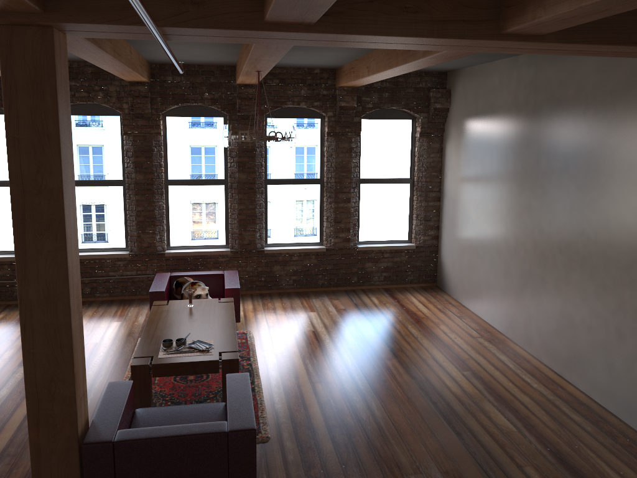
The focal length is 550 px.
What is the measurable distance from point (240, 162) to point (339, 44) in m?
4.66

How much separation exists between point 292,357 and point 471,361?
1.97m

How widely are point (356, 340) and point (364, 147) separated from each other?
3.25 m

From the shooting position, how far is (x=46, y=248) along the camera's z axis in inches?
129

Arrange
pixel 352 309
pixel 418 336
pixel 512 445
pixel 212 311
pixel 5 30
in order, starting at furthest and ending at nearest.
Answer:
pixel 352 309 → pixel 418 336 → pixel 212 311 → pixel 512 445 → pixel 5 30

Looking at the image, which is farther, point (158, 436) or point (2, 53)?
point (158, 436)

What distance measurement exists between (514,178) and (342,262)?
310 cm

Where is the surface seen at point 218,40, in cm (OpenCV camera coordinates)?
(-65, -112, 355)

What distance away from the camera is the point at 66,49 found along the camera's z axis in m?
3.37

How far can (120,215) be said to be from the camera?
8.12 m

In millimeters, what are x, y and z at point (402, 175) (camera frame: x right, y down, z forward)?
(1340, -603, 8824)

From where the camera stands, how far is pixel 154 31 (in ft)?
9.31

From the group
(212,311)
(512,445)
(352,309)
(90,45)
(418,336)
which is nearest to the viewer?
(90,45)

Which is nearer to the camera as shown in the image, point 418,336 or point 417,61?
point 417,61

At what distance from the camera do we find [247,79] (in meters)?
6.96

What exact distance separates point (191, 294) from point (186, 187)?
255 centimetres

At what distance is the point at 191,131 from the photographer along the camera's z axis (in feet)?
26.7

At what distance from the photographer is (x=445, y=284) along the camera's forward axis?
868cm

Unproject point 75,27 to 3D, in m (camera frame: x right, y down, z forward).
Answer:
(-1.39, -1.06, 3.15)

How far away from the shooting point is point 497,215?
7.01 metres

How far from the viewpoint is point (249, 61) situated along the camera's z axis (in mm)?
5032

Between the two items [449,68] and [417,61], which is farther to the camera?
[449,68]

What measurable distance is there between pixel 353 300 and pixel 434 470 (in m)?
4.10
